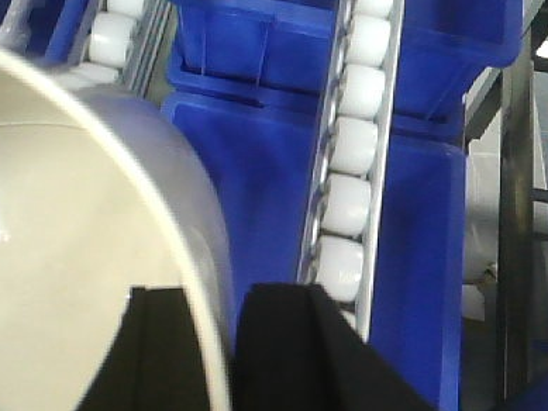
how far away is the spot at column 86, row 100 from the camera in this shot Approximately 94 mm.
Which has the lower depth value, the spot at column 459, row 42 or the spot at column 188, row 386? The spot at column 188, row 386 is closer.
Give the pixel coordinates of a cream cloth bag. I can't find the cream cloth bag in this picture.
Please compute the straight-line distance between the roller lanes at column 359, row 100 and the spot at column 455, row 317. Close to 385 mm.
